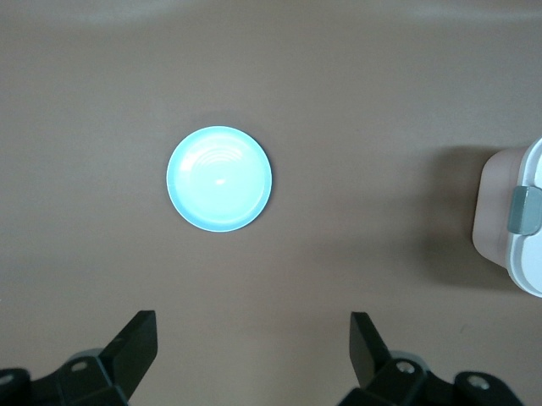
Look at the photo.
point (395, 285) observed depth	60.4 cm.
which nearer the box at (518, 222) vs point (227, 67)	The box at (518, 222).
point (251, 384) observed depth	63.3 cm.
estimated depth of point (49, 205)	60.9 cm.
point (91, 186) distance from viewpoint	60.3 cm.
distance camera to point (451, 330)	60.9 cm.
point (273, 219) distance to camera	59.8 cm.
